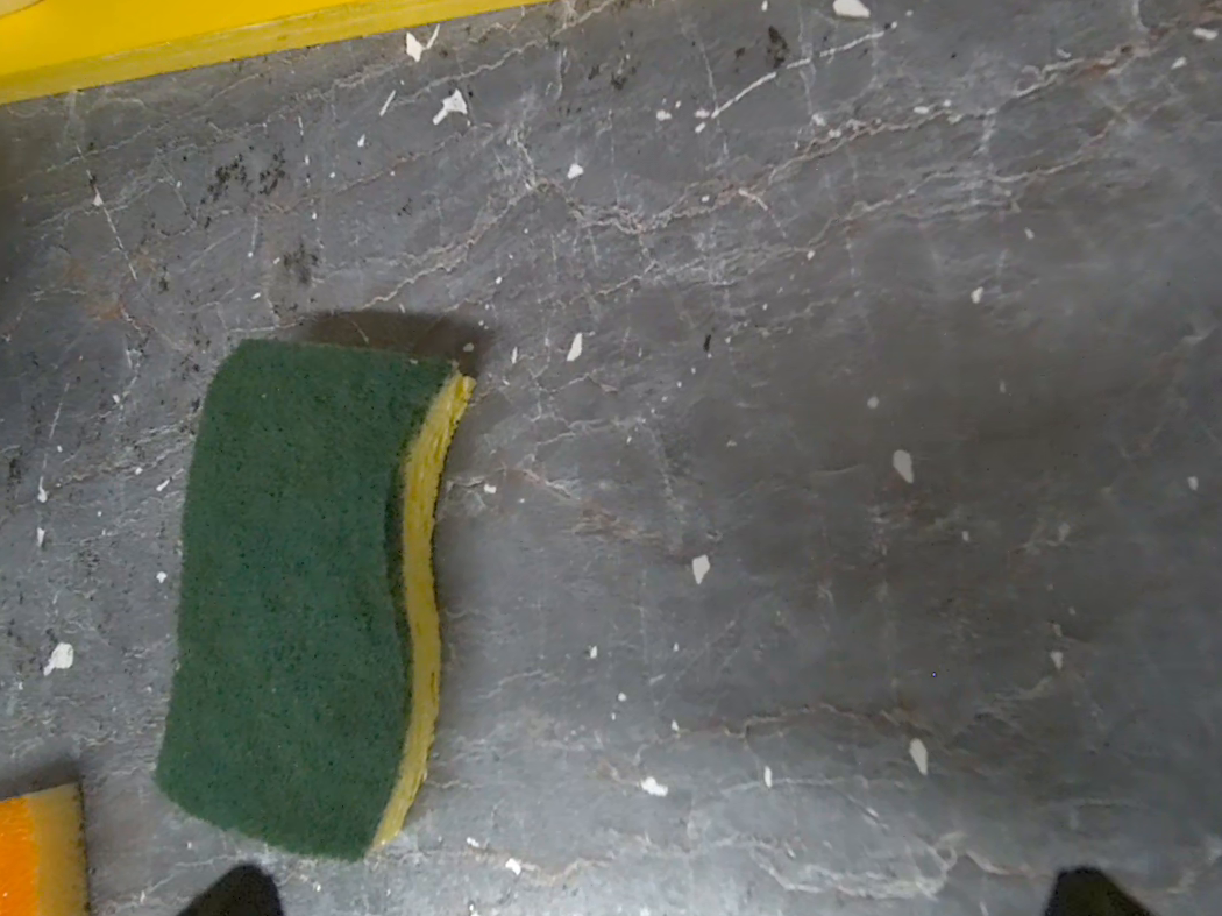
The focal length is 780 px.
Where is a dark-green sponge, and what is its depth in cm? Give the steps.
Pixel: (299, 728)
Endpoints: (181, 584), (435, 612)
Size in the image = sqrt((435 - 181)^2 + (612 - 584)^2) = 256 px
Physical size: about 6.5 cm
Distance from the camera = focal length * physical size / size in the image = 780 * 6.5 / 256 = 19.8 cm
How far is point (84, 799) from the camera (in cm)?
23.3
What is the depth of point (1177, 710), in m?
0.15
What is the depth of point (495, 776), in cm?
19.2
